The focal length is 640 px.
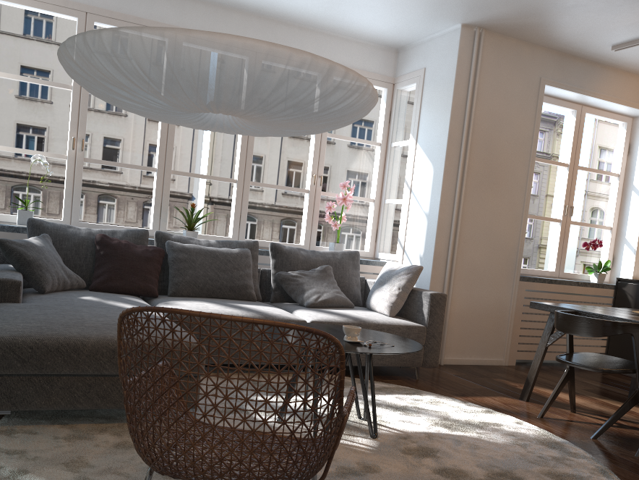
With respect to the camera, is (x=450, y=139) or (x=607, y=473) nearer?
(x=607, y=473)

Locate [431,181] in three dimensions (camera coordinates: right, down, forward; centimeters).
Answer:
(95, -49, 547)

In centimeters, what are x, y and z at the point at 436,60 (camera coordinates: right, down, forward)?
(99, -152, 560)

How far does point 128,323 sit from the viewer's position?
1.79 m

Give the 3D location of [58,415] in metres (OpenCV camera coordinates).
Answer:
(-1.21, 0.81, 2.89)

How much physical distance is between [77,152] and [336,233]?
5009 cm

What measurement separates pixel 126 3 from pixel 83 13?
35 cm

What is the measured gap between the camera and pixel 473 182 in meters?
5.47

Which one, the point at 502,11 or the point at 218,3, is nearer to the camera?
the point at 502,11

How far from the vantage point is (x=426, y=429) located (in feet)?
10.9

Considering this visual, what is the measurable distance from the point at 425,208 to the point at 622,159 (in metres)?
2.41

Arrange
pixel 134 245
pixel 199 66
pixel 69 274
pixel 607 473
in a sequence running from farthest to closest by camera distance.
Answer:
1. pixel 134 245
2. pixel 69 274
3. pixel 607 473
4. pixel 199 66

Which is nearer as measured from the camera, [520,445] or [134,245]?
[520,445]

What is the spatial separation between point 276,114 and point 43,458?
1.68 meters

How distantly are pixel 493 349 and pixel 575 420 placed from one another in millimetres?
1752

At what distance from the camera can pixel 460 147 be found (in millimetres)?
5389

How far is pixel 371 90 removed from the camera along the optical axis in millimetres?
2850

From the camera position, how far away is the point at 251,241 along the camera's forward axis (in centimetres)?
507

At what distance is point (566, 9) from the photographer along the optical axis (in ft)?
15.8

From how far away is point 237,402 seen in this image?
343cm

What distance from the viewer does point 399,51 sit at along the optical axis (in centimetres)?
616

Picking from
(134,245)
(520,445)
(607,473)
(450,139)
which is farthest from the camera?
(450,139)

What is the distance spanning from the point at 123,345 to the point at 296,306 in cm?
293
